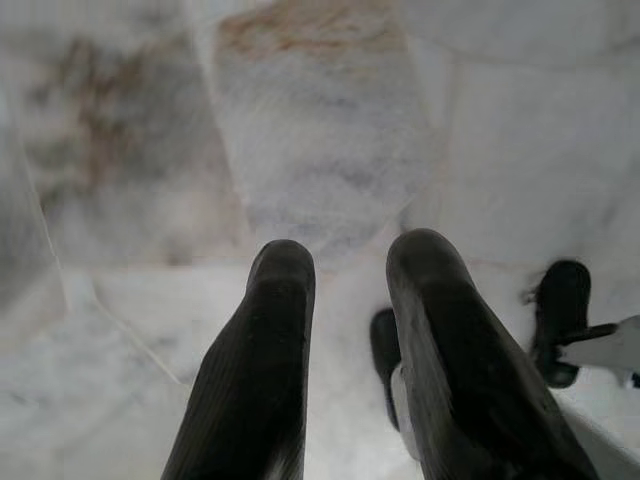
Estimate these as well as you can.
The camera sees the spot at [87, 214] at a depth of 62 cm.
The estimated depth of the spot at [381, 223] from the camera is 61 cm.
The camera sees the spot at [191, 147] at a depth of 61 cm.
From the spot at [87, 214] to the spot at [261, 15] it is 40 cm.
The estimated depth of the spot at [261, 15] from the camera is 60 cm.
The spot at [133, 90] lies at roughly 61 cm from the camera.
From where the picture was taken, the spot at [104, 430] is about 64 cm away.
